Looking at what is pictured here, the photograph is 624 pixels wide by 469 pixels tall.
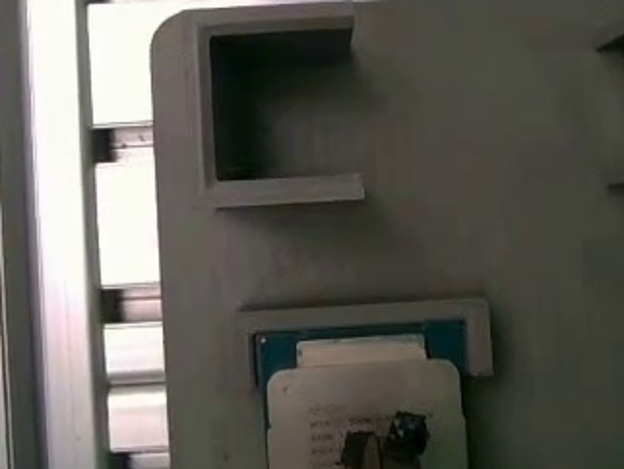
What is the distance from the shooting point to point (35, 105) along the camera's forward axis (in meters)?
0.191

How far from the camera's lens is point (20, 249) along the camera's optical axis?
19.4 centimetres

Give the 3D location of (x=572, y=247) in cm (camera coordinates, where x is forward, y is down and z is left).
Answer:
(18.5, 0.3, -6.3)

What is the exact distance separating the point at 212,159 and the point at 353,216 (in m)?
0.051

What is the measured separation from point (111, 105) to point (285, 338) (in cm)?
7.3

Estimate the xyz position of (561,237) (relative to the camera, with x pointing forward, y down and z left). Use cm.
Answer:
(18.5, 0.1, -6.0)

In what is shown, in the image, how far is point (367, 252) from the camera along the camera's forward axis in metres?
0.186

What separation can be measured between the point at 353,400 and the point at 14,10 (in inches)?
4.97

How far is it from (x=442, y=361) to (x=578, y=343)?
38mm

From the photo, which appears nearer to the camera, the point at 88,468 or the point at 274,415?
the point at 274,415

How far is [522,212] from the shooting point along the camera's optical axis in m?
0.185

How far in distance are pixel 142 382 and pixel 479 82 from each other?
0.364 ft

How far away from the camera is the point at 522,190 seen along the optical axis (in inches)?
7.25

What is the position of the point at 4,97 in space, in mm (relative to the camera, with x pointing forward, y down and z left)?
(191, -34, 77)

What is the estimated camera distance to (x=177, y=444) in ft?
0.619

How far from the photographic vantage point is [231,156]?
0.163 meters

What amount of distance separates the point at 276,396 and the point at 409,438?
0.030 meters

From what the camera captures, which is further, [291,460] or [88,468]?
[88,468]

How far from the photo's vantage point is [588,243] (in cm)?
18.5

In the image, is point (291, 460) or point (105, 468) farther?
point (105, 468)

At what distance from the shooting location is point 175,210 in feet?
0.612
